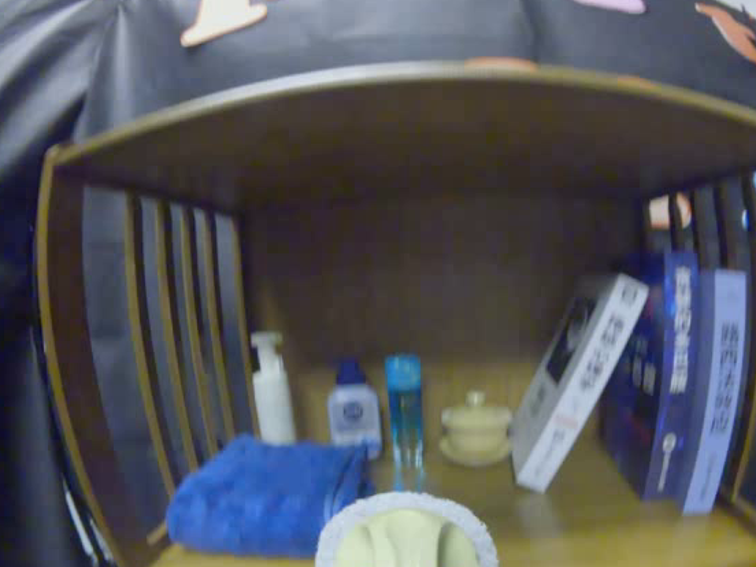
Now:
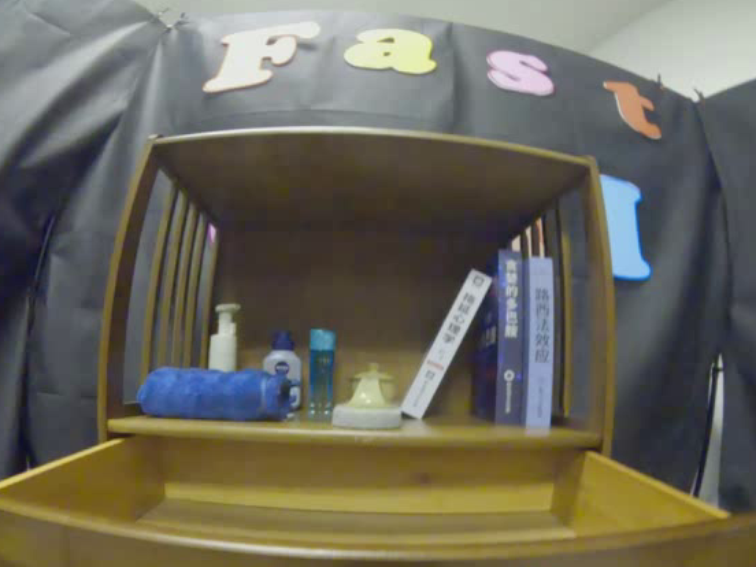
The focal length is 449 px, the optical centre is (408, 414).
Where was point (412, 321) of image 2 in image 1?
[523, 315]
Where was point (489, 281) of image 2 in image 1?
[645, 294]
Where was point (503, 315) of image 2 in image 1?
[669, 355]
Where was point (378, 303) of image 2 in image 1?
[473, 298]
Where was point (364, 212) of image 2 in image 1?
[441, 180]
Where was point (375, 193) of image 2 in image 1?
[457, 157]
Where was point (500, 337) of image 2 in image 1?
[662, 386]
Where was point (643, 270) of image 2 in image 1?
out of view
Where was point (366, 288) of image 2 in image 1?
[455, 281]
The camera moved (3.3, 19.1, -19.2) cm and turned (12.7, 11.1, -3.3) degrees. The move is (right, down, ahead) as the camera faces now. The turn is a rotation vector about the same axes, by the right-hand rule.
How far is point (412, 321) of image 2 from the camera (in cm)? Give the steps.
In image 1: (523, 315)
Lens distortion: too large to triangulate
Depth by eye ≈ 78.6 cm
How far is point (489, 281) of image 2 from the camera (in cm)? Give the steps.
In image 1: (645, 294)
Lens distortion: too large to triangulate
Depth by eye ≈ 61.3 cm
